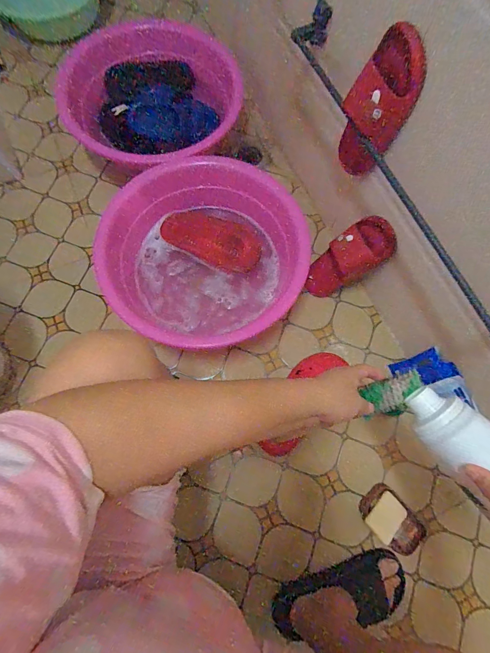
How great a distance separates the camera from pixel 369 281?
809 millimetres

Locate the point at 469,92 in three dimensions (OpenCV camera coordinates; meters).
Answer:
(0.291, -0.304, 0.439)

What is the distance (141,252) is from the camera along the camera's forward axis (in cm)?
81.3

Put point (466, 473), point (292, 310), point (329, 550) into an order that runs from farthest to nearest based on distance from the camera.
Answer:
point (292, 310) > point (329, 550) > point (466, 473)

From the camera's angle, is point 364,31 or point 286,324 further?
point 286,324

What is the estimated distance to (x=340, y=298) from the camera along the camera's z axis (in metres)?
0.83

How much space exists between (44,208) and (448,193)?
0.86 meters

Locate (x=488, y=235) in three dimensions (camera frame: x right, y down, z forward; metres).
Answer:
(0.352, -0.132, 0.490)

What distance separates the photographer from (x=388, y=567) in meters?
0.66

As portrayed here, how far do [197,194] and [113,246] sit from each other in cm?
25.1

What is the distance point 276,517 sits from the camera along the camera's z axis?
0.71 meters

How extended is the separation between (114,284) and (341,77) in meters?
0.62

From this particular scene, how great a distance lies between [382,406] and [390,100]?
1.518ft

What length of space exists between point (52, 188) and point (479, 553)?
1.25 m

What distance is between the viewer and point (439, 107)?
481 mm

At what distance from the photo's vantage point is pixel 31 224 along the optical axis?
0.78 meters

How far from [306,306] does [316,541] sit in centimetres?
50.6

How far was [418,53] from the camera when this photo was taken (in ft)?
1.54

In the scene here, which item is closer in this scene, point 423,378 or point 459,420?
point 459,420

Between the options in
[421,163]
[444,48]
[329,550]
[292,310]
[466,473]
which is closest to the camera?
[466,473]

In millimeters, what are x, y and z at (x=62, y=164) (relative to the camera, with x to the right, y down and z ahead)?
(-475, -423, 882)

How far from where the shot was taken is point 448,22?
428mm

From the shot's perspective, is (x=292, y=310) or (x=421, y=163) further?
(x=292, y=310)
